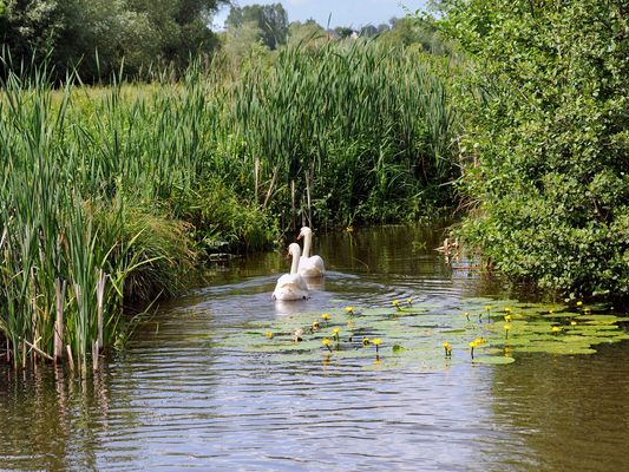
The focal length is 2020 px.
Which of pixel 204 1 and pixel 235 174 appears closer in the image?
pixel 235 174

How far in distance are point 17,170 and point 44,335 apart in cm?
127

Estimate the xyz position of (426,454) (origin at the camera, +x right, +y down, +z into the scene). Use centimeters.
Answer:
(62, 121, 1113)

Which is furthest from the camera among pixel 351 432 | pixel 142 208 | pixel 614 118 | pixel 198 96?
pixel 198 96

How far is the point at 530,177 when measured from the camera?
19350 mm

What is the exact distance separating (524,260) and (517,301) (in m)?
0.45

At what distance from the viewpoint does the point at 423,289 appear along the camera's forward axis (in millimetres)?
20721

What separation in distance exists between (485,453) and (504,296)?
8.66 meters

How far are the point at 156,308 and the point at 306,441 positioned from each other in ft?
26.2

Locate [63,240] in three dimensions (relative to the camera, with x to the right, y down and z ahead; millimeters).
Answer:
(-1863, 31, 14973)

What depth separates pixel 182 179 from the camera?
24.3 m

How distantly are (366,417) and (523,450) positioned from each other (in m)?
1.40

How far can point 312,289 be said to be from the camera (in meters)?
21.6

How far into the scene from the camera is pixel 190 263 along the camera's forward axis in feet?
69.9

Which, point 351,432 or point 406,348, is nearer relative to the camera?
point 351,432

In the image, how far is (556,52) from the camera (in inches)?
758

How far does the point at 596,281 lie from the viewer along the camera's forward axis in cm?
1843

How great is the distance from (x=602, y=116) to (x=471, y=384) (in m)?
4.75

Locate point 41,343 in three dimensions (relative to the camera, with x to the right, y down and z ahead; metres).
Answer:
(-2.05, 0.81, 15.21)

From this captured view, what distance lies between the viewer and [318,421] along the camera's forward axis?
12296mm

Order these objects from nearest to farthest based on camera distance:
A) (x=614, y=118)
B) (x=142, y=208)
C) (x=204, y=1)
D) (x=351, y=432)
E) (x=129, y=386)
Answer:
(x=351, y=432) → (x=129, y=386) → (x=614, y=118) → (x=142, y=208) → (x=204, y=1)

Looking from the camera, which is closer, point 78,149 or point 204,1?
point 78,149

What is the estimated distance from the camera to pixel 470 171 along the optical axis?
70.0 ft
